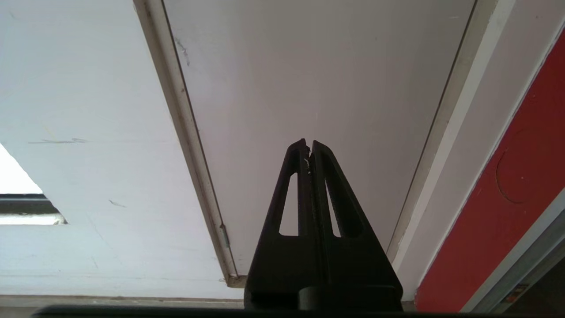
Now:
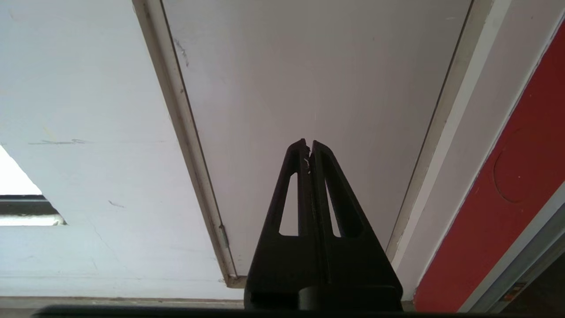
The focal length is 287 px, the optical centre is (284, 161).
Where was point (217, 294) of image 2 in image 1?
[217, 294]
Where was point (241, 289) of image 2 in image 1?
[241, 289]
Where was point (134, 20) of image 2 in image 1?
[135, 19]
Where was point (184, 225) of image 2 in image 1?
[185, 224]
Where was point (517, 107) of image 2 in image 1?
[520, 107]
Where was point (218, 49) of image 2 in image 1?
[219, 48]
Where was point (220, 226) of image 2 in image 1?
[221, 225]
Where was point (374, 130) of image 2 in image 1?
[376, 131]
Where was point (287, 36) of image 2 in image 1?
[289, 35]
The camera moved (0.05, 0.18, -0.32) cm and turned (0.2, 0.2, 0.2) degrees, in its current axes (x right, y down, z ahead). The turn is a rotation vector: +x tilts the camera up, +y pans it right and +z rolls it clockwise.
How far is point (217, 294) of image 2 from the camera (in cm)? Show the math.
Match in image 1: (217, 294)
Lens distortion: small
Without the rotation = (217, 294) rotated by (-0.2, -0.2, -0.2) degrees = (216, 296)
Parallax in y = 296 - 294 = 2 px, too small to triangulate
Depth ≈ 104.8 cm
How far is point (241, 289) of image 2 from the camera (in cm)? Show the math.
Match in image 1: (241, 289)
Lens distortion: small
Without the rotation = (241, 289) rotated by (-0.2, -0.2, -0.2) degrees = (240, 290)
Parallax in x = 240 - 241 = -1 px, too small to triangulate
Depth ≈ 101.7 cm
